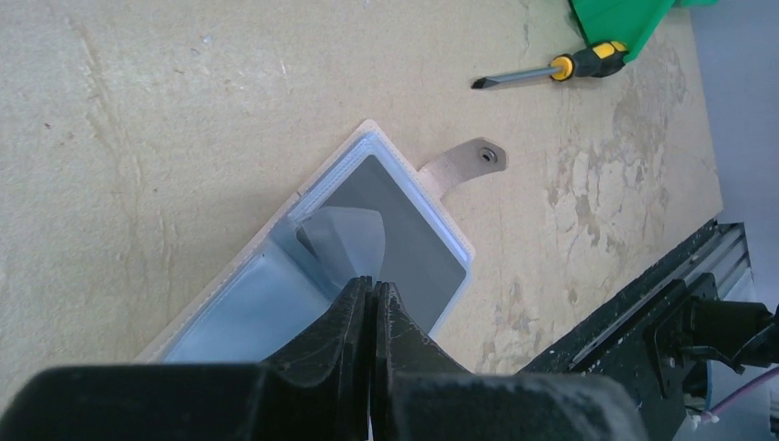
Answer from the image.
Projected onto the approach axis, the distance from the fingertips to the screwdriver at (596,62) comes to 23.0 centimetres.
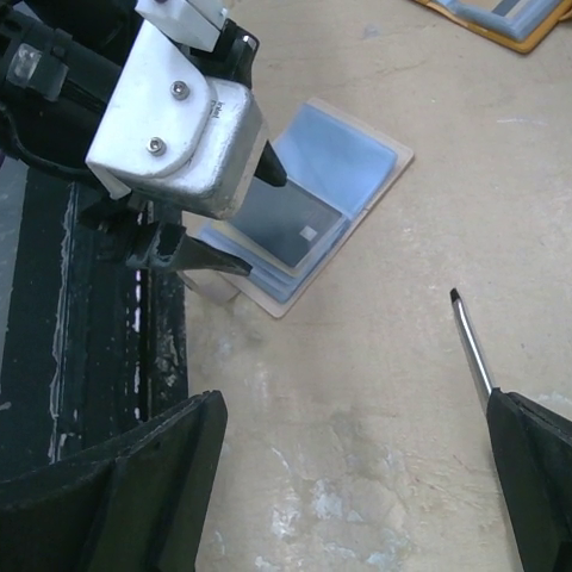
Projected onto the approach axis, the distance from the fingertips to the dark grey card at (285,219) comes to 21.1 centimetres.
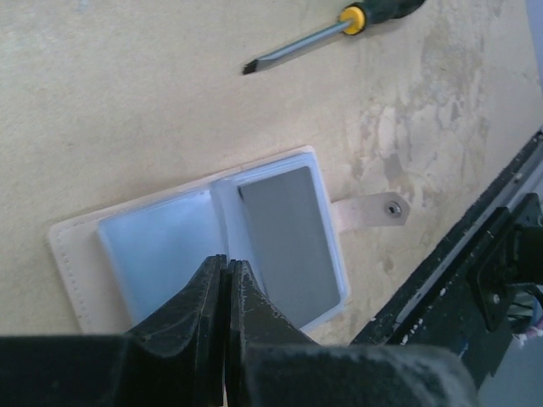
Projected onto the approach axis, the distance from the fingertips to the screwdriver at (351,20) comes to 17.7 centimetres.
